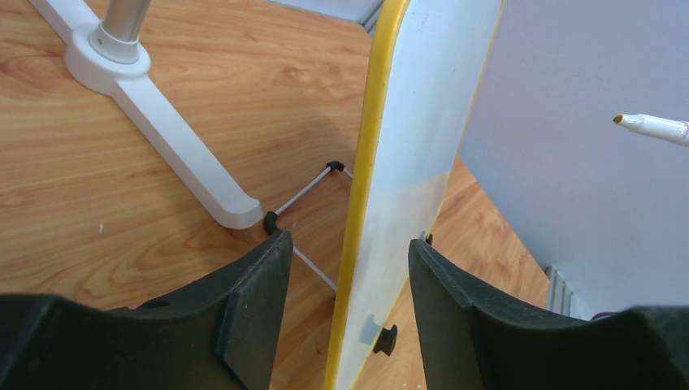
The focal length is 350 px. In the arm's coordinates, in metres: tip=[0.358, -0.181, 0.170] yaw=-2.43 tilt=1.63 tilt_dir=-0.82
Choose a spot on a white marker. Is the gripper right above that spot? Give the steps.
White marker: at (659, 127)
Spot straight below the gripper: (349, 242)
Offset right in the picture ≈ 0.083 m
Offset up in the picture ≈ 0.033 m
Picture right, in the arm's axes = (cos(yaw), sin(yaw)) = (cos(-2.43), sin(-2.43)) = (-0.757, -0.653)
Picture up, in the arm's axes = (-sin(yaw), cos(yaw)) = (0.653, -0.757)
Move = offset right · picture right + offset up · picture up = 0.083 · (-0.757, -0.653) + 0.033 · (0.653, -0.757) = (-0.041, -0.079) m
Target = tip + move = (0.358, -0.181) + (-0.041, -0.079) = (0.317, -0.260) m
Length of the move = √((-0.041)² + (-0.079)²) = 0.089 m
Lined up (within 0.02 m)? 0.089 ≥ 0.02, so no
